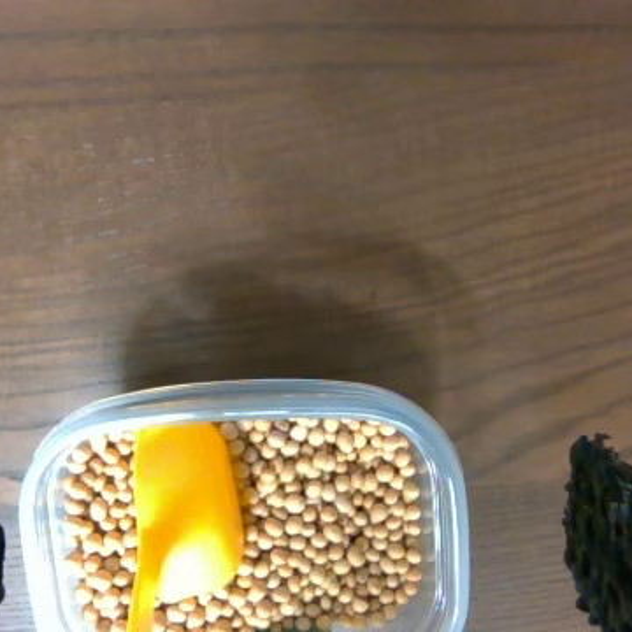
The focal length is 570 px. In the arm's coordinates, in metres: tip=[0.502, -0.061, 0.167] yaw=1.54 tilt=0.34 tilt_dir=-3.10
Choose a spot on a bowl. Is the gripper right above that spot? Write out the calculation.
Bowl: pixel (206, 402)
Where the gripper would land: (270, 385)
Error right in the picture ~ -0.023 m
Error up in the picture ~ -0.007 m
Picture right, in the arm's axes = (cos(yaw), sin(yaw)) = (cos(1.54), sin(1.54)) = (0.031, 1.000)
Picture up, in the arm's axes = (-sin(yaw), cos(yaw)) = (-1.000, 0.031)
Move = error right * picture right + error up * picture up = -0.023 * (0.031, 1.000) + (-0.007) * (-1.000, 0.031) = (0.006, -0.023) m
Goal = tip + move = (0.502, -0.061) + (0.006, -0.023) = (0.508, -0.084) m
Distance to move = sqrt(0.006**2 + (-0.023)**2) = 0.024 m
Lined up (within 0.02 m)? 0.024 >= 0.02, so no
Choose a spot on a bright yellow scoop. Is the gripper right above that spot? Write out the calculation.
Bright yellow scoop: pixel (186, 502)
Where the gripper would land: (270, 385)
Error right in the picture ~ -0.028 m
Error up in the picture ~ -0.039 m
Picture right, in the arm's axes = (cos(yaw), sin(yaw)) = (cos(1.54), sin(1.54)) = (0.031, 1.000)
Picture up, in the arm's axes = (-sin(yaw), cos(yaw)) = (-1.000, 0.031)
Move = error right * picture right + error up * picture up = -0.028 * (0.031, 1.000) + (-0.039) * (-1.000, 0.031) = (0.038, -0.029) m
Goal = tip + move = (0.502, -0.061) + (0.038, -0.029) = (0.540, -0.090) m
Distance to move = sqrt(0.038**2 + (-0.029)**2) = 0.048 m
Lined up (within 0.02 m)? 0.048 >= 0.02, so no
